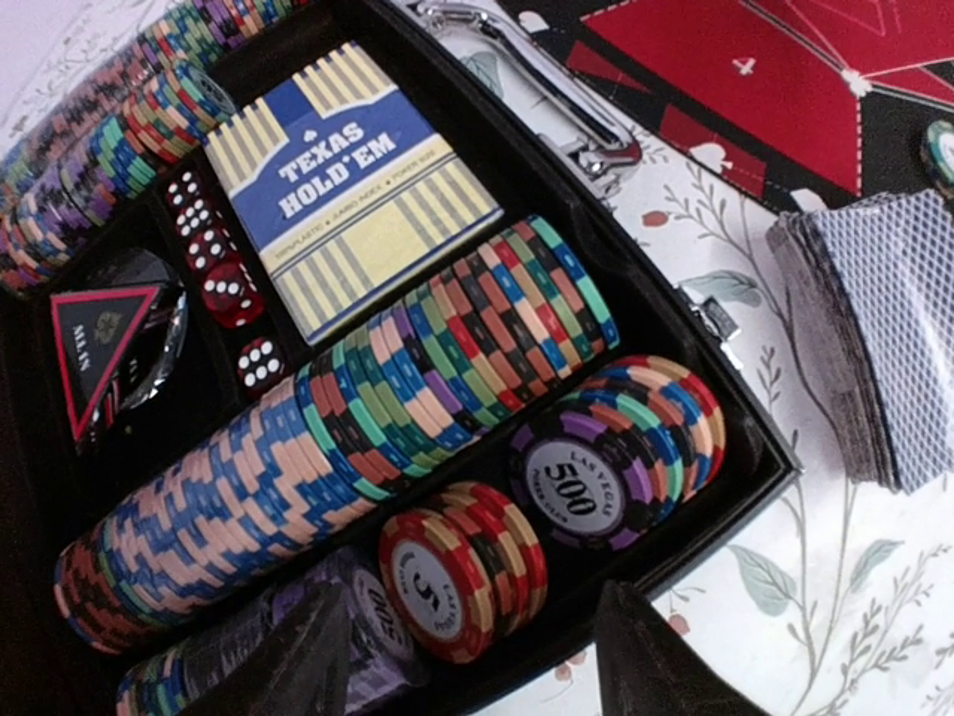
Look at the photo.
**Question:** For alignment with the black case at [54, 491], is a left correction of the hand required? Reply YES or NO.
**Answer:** YES

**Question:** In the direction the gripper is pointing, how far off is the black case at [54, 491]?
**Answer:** Around 0.029m to go.

